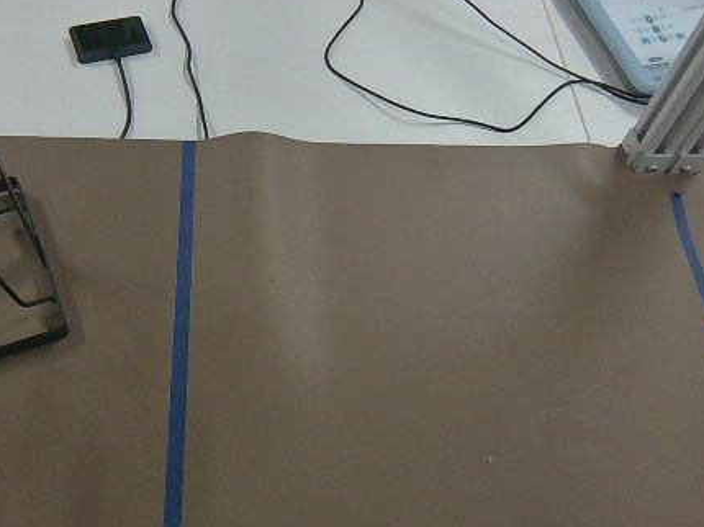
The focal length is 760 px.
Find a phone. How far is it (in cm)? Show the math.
Location: (112, 40)
Edges: (74, 45), (145, 33)
Span in pixels = sqrt((145 - 74)^2 + (45 - 33)^2) = 72 px
Actual span: about 7.1 cm
Depth = focal length * actual span / span in pixels = 760 * 7.1 / 72 = 74.9 cm
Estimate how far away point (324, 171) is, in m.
0.602
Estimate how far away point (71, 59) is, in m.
0.770
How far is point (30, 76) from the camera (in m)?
0.749
